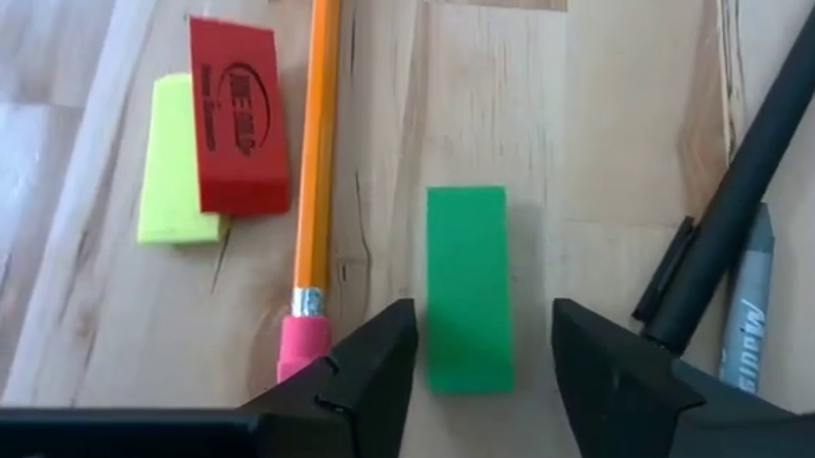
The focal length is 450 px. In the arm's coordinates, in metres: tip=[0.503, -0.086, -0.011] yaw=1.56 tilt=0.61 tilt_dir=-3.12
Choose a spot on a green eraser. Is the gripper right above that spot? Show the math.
Green eraser: pixel (467, 287)
Spot straight below the gripper: (490, 322)
Error right in the picture ≈ -0.006 m
Error up in the picture ≈ 0.006 m
Picture right, in the arm's axes = (cos(yaw), sin(yaw)) = (cos(1.56), sin(1.56)) = (0.011, 1.000)
Picture up, in the arm's axes = (-sin(yaw), cos(yaw)) = (-1.000, 0.011)
Move = error right × picture right + error up × picture up = -0.006 × (0.011, 1.000) + 0.006 × (-1.000, 0.011) = (-0.006, -0.006) m
Target = tip + move = (0.503, -0.086) + (-0.006, -0.006) = (0.497, -0.092) m
Distance to move = √((-0.006)² + (-0.006)²) = 0.008 m
Lined up (within 0.02 m)? 0.008 < 0.02, so yes
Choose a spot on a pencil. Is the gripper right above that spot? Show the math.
Pencil: pixel (315, 156)
Spot straight below the gripper: (490, 322)
Error right in the picture ≈ -0.042 m
Error up in the picture ≈ 0.039 m
Picture right, in the arm's axes = (cos(yaw), sin(yaw)) = (cos(1.56), sin(1.56)) = (0.011, 1.000)
Picture up, in the arm's axes = (-sin(yaw), cos(yaw)) = (-1.000, 0.011)
Move = error right × picture right + error up × picture up = -0.042 × (0.011, 1.000) + 0.039 × (-1.000, 0.011) = (-0.039, -0.042) m
Target = tip + move = (0.503, -0.086) + (-0.039, -0.042) = (0.464, -0.128) m
Distance to move = √((-0.039)² + (-0.042)²) = 0.057 m
Lined up (within 0.02 m)? 0.057 ≥ 0.02, so no
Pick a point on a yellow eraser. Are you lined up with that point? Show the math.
Yellow eraser: pixel (174, 163)
Spot straight below the gripper: (490, 322)
Error right in the picture ≈ -0.078 m
Error up in the picture ≈ 0.038 m
Picture right, in the arm's axes = (cos(yaw), sin(yaw)) = (cos(1.56), sin(1.56)) = (0.011, 1.000)
Picture up, in the arm's axes = (-sin(yaw), cos(yaw)) = (-1.000, 0.011)
Move = error right × picture right + error up × picture up = -0.078 × (0.011, 1.000) + 0.038 × (-1.000, 0.011) = (-0.039, -0.078) m
Target = tip + move = (0.503, -0.086) + (-0.039, -0.078) = (0.464, -0.164) m
Distance to move = √((-0.039)² + (-0.078)²) = 0.087 m
Lined up (within 0.02 m)? 0.087 ≥ 0.02, so no
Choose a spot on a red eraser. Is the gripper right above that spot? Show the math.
Red eraser: pixel (237, 114)
Spot straight below the gripper: (490, 322)
Error right in the picture ≈ -0.060 m
Error up in the picture ≈ 0.047 m
Picture right, in the arm's axes = (cos(yaw), sin(yaw)) = (cos(1.56), sin(1.56)) = (0.011, 1.000)
Picture up, in the arm's axes = (-sin(yaw), cos(yaw)) = (-1.000, 0.011)
Move = error right × picture right + error up × picture up = -0.060 × (0.011, 1.000) + 0.047 × (-1.000, 0.011) = (-0.048, -0.059) m
Target = tip + move = (0.503, -0.086) + (-0.048, -0.059) = (0.455, -0.145) m
Distance to move = √((-0.048)² + (-0.059)²) = 0.076 m
Lined up (within 0.02 m)? 0.076 ≥ 0.02, so no
